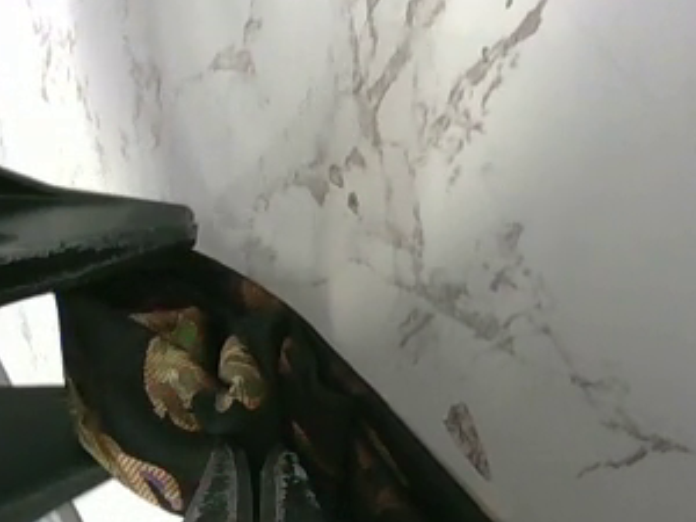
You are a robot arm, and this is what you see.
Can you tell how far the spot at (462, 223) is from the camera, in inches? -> 4.6 inches
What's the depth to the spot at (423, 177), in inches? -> 4.8 inches
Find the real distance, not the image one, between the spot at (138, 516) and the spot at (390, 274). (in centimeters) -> 19.7 centimeters
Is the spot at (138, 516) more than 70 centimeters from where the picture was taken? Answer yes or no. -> No
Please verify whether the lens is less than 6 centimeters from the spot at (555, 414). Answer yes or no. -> No
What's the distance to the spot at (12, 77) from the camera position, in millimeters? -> 293 millimeters
